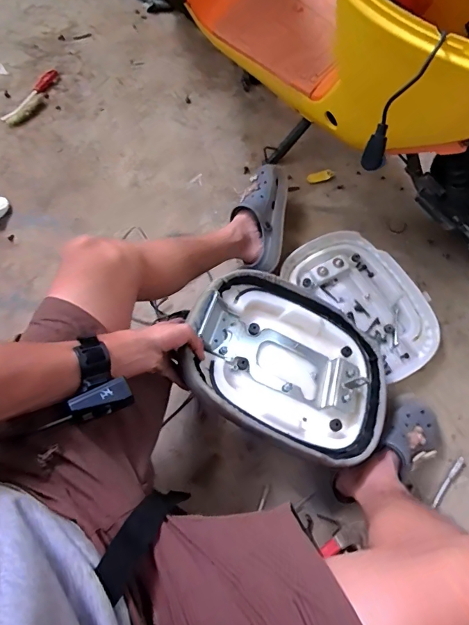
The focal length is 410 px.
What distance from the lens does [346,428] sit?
27.25 inches

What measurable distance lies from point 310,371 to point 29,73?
108.2 centimetres

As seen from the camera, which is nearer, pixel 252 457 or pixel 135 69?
pixel 252 457

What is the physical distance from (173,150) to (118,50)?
15.15 inches

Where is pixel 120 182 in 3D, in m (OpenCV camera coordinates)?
(-0.278, -0.322, 1.004)

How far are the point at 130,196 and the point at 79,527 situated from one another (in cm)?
76.3

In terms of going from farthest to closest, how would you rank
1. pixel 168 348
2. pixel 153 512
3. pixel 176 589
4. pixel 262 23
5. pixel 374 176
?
pixel 374 176 > pixel 262 23 > pixel 168 348 > pixel 153 512 > pixel 176 589

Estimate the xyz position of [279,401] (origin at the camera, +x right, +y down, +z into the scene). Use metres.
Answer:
(0.075, 0.142, 0.674)

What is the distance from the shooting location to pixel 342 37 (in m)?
0.71

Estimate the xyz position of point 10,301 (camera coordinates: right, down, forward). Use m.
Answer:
(-0.472, -0.027, 0.895)

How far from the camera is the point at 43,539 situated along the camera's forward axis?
37.6cm

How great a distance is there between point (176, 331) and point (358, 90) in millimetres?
602

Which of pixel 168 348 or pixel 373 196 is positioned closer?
pixel 168 348

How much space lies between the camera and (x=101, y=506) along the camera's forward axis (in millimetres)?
464

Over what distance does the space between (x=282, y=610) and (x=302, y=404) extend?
33.9cm

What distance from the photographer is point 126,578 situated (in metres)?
0.39

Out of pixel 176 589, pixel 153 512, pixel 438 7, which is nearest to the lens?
pixel 176 589

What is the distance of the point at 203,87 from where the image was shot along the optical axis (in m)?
1.16

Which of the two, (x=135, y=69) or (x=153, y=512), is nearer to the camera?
(x=153, y=512)

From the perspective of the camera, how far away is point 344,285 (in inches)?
36.69

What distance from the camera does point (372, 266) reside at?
94.0 centimetres

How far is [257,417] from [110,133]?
840 millimetres

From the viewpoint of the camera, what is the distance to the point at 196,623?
1.291ft
